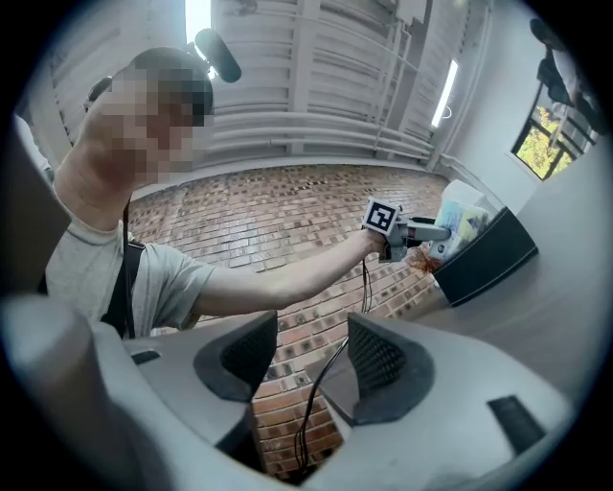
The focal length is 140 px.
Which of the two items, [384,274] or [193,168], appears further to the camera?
[193,168]

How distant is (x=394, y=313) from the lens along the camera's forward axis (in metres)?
0.574

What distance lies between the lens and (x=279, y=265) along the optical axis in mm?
662

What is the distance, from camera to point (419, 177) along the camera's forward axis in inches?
71.30

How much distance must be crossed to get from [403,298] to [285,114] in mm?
1671

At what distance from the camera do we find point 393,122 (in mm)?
1615

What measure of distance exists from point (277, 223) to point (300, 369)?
0.702 meters

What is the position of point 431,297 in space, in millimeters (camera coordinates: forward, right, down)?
(454, 493, 210)

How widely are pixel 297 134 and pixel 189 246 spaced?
139.8cm

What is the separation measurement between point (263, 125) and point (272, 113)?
28.7 centimetres

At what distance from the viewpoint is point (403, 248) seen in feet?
0.970

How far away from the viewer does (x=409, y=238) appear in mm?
273

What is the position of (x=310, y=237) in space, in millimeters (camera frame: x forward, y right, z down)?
(784, 17, -41)

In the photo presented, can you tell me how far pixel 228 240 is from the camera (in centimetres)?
71.0

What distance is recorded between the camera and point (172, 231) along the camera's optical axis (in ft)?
2.279

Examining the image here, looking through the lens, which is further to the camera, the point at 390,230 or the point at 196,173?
the point at 196,173

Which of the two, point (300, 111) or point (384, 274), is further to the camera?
point (300, 111)
